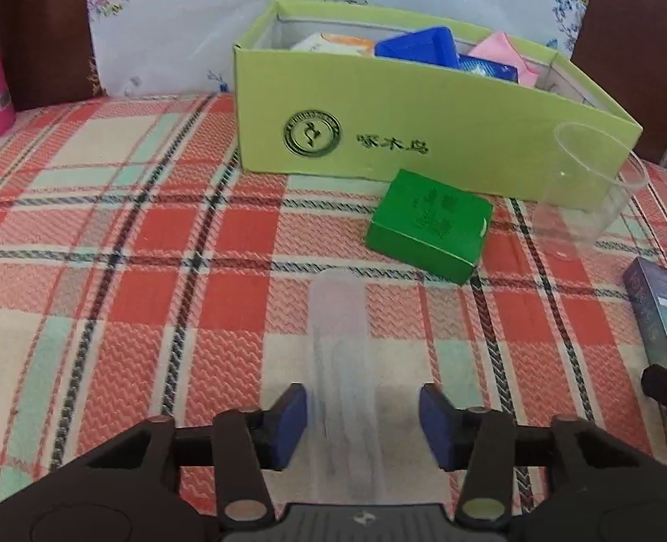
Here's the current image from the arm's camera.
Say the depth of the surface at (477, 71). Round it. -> 28 cm
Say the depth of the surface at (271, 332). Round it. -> 19 cm
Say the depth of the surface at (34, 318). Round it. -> 17 cm
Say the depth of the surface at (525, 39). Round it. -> 32 cm
